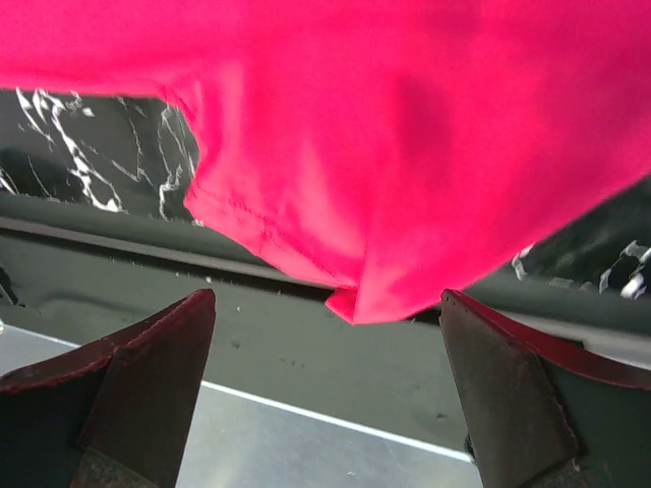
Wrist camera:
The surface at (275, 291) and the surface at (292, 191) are 0.079 meters apart.
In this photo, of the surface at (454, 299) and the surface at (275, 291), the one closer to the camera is the surface at (454, 299).
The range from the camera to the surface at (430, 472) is 0.312 meters.
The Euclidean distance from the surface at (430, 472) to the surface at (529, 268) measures 0.210 meters.
